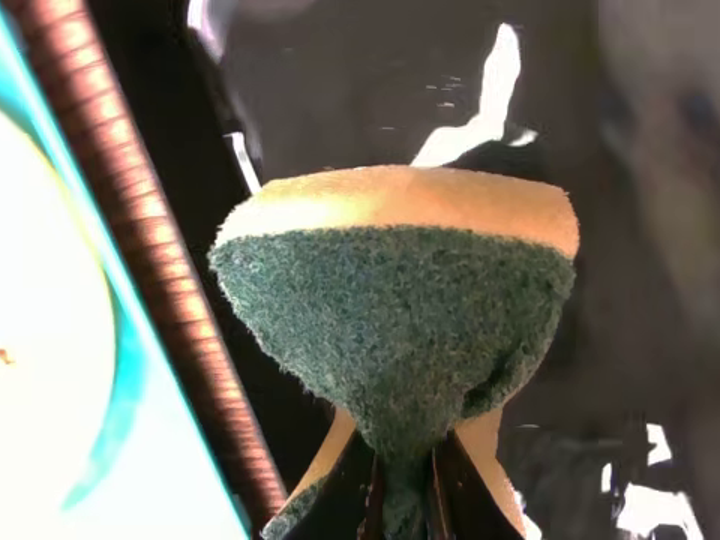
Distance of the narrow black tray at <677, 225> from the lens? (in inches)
5.1 inches.
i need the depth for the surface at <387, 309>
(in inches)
2.9 inches.
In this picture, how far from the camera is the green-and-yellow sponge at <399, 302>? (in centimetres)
7.4 centimetres.
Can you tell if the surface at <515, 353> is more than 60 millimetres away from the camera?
Yes.
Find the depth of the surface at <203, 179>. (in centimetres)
13.9 centimetres.
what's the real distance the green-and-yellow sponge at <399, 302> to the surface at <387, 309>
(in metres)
0.002 metres.
